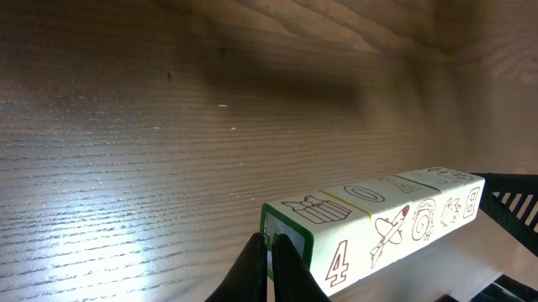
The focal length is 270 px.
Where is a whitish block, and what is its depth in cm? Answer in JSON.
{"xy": [356, 225], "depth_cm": 10.1}
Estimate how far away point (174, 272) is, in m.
0.189
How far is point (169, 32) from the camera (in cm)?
15.5
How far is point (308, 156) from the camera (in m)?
0.235
